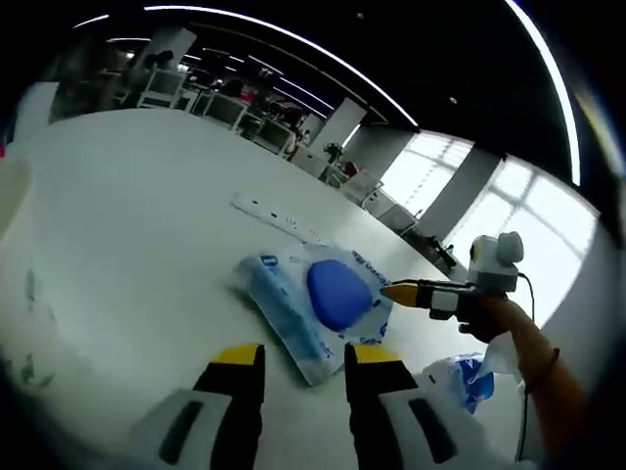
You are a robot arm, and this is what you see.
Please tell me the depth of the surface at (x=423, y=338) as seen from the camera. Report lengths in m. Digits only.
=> 0.27
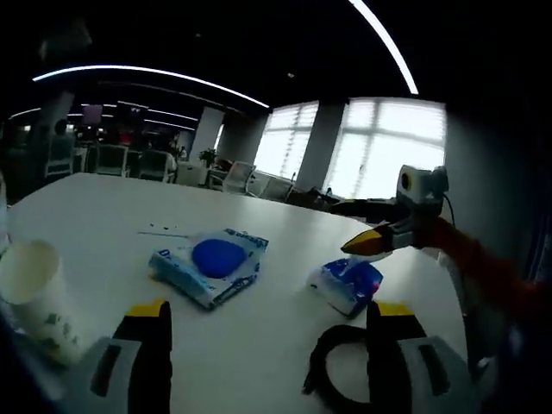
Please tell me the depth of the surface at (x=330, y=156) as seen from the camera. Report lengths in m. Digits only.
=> 2.70
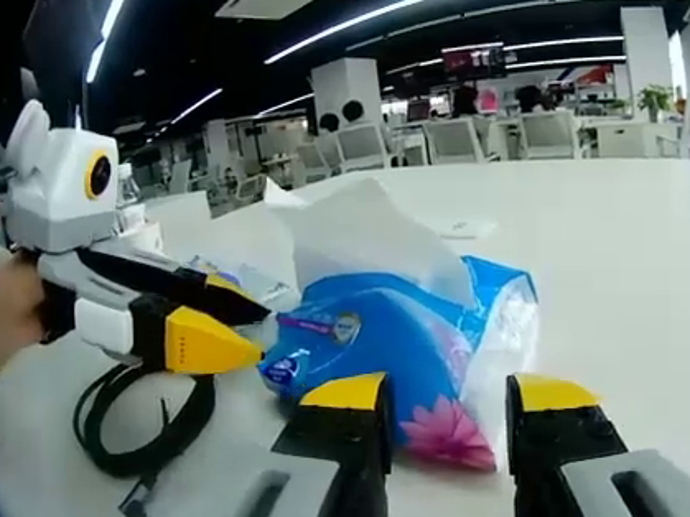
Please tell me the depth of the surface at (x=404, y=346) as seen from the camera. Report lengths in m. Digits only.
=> 0.14
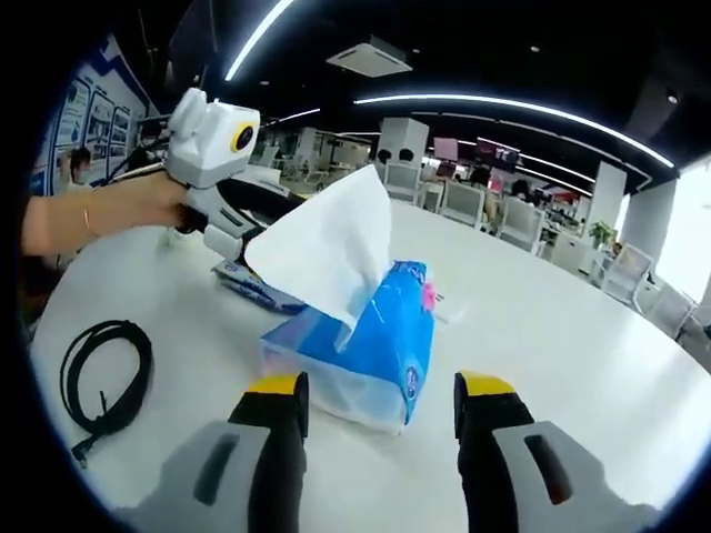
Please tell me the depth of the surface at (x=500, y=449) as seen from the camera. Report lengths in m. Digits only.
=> 0.05
